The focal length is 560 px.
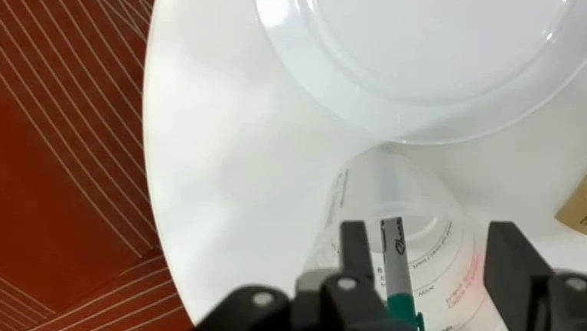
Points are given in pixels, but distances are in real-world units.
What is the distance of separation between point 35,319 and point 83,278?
93mm

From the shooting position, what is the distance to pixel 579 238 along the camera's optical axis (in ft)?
1.068

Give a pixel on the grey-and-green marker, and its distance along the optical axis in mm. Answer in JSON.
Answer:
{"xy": [396, 263], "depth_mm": 272}

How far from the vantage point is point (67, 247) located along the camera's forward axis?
2.301ft

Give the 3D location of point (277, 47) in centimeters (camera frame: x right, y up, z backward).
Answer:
(-0.8, 6.2, -30.2)

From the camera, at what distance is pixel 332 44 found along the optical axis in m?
0.300

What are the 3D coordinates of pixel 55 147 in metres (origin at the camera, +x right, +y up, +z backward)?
(-0.272, 0.020, -0.663)

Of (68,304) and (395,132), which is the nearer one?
(395,132)

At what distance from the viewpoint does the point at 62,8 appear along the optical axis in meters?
0.609

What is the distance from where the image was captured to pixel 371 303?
116 mm

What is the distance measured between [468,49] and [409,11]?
3.7 cm

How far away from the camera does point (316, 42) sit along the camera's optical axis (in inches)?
11.81

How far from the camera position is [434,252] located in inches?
12.10

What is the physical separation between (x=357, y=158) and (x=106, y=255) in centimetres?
48.1

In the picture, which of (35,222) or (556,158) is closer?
(556,158)

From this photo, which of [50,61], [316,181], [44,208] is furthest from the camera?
[44,208]

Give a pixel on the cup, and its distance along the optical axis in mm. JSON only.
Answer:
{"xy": [453, 294], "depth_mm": 279}

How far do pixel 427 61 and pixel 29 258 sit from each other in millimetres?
598

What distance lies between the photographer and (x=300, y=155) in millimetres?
327
